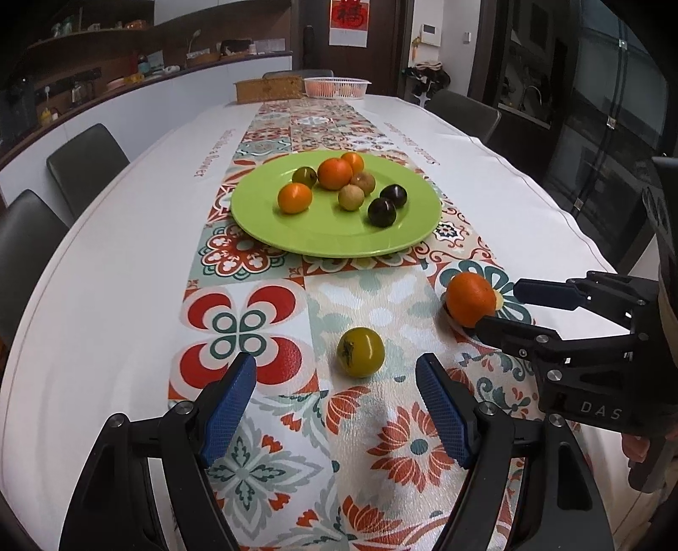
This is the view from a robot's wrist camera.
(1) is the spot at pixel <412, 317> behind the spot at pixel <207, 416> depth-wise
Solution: Yep
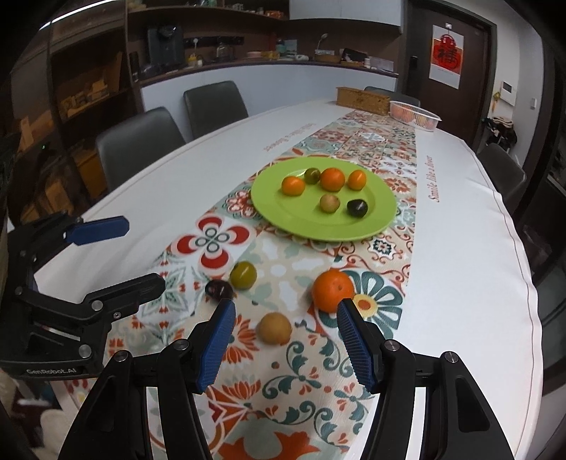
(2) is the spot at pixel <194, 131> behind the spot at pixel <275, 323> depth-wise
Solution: Yep
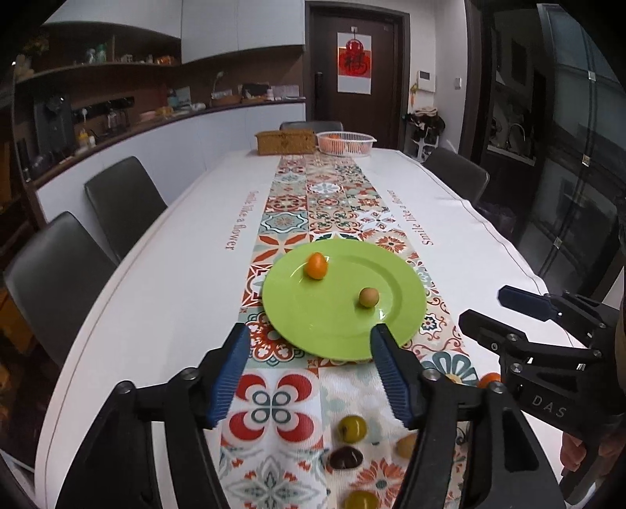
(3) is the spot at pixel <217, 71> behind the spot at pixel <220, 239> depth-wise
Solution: Yep
